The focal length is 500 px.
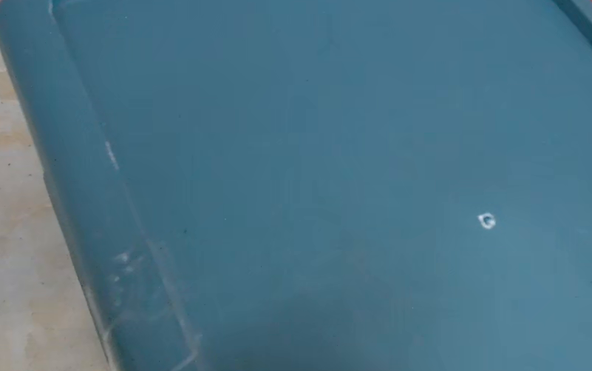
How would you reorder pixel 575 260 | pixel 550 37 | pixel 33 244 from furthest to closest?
pixel 33 244
pixel 550 37
pixel 575 260

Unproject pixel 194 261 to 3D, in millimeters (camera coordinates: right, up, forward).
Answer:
(-23, -15, 107)

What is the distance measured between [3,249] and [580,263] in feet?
1.012

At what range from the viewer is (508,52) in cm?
16.6

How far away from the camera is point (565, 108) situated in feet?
0.526

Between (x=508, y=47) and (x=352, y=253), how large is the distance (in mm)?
94

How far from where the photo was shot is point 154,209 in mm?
110

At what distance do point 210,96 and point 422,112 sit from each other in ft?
0.200

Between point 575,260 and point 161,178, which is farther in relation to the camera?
point 575,260

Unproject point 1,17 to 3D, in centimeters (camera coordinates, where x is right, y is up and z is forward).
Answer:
(-7.6, 4.0, 12.3)

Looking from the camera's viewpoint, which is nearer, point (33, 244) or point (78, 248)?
point (78, 248)

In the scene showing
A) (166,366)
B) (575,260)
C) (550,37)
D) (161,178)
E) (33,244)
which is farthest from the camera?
(33,244)

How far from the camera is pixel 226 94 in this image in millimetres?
130

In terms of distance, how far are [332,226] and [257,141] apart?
0.092 ft

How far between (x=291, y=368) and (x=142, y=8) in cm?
9.7

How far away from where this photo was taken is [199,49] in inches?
5.29

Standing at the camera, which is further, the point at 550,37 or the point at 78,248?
the point at 550,37

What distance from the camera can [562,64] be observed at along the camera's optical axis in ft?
0.556

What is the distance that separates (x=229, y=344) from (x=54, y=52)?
7.9cm

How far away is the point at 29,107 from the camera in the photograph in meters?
0.114

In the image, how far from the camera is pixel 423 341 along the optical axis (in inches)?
4.45

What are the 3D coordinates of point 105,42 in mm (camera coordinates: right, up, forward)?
(-51, 35, 127)

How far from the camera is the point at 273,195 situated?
120 millimetres
